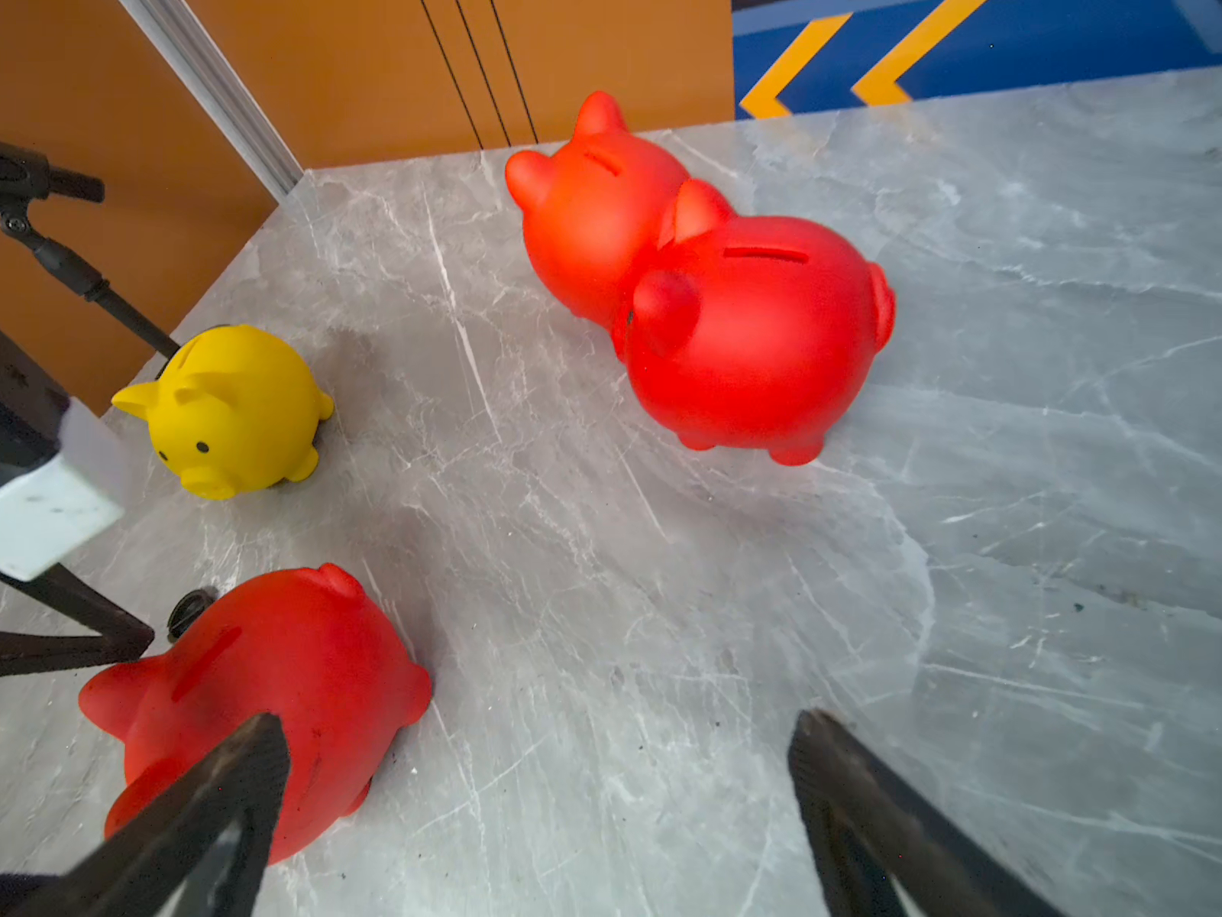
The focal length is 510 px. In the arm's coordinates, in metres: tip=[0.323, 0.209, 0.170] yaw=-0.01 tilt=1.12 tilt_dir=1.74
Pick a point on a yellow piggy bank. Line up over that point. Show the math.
Yellow piggy bank: pixel (233, 409)
Where the gripper would land: (670, 798)
Offset right in the picture ≈ -0.234 m
Offset up in the picture ≈ 0.194 m
Picture right, in the arm's axes = (cos(yaw), sin(yaw)) = (cos(-0.01), sin(-0.01)) = (1.000, -0.010)
Picture up, in the arm's axes = (-sin(yaw), cos(yaw)) = (0.010, 1.000)
Move = offset right * picture right + offset up * picture up = -0.234 * (1.000, -0.010) + 0.194 * (0.010, 1.000) = (-0.232, 0.196) m
New position = tip + move = (0.323, 0.209) + (-0.232, 0.196) = (0.091, 0.405) m
Distance to move = sqrt((-0.232)^2 + 0.196^2) = 0.304 m
Lined up before the move (within 0.02 m)? 0.304 >= 0.02, so no
